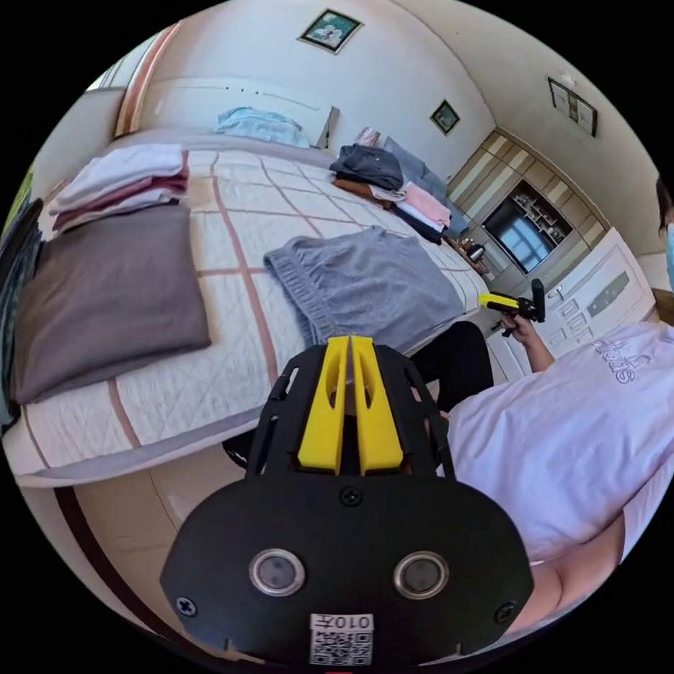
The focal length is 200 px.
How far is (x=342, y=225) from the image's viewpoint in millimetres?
585

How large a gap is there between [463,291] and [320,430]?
0.971m

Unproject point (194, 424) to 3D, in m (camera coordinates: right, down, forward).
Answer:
(-0.194, 0.116, 0.221)

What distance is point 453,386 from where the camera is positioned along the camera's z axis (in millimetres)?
621

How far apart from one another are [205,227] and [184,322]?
0.256 meters

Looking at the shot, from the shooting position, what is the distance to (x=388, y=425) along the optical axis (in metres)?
0.072

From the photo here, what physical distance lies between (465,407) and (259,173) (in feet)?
3.439

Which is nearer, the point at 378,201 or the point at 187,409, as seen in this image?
the point at 187,409

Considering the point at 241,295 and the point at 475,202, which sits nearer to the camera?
the point at 241,295

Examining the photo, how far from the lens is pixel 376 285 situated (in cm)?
42.4

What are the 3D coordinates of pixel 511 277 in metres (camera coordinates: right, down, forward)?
(3.571, -1.260, 3.118)

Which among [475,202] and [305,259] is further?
[475,202]

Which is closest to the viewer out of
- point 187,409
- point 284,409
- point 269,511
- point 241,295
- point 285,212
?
point 269,511

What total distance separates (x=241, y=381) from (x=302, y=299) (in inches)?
6.06

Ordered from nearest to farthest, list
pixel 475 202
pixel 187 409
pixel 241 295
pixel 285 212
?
pixel 187 409
pixel 241 295
pixel 285 212
pixel 475 202

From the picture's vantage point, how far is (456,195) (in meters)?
3.430

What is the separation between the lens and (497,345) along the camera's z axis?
2252mm

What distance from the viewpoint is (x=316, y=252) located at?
1.159 ft

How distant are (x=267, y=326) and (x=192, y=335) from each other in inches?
4.31

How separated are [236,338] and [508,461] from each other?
1.577 ft

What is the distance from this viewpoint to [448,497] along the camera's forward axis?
0.136 ft

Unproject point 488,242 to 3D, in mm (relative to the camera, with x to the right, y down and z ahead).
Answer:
(3177, -2023, 3285)

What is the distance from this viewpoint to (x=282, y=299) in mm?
323
